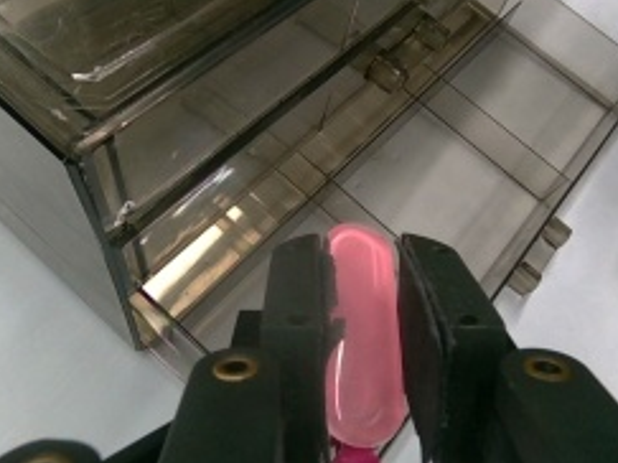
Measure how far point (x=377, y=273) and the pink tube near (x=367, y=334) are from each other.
0.4 inches
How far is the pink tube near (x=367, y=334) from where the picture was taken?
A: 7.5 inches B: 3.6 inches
B
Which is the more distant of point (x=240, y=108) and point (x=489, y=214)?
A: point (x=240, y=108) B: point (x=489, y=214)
B
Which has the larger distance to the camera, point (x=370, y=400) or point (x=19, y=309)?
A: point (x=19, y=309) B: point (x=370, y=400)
A
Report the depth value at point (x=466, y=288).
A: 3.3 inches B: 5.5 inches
A
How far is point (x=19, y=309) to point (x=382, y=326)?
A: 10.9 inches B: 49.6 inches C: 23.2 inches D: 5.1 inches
D
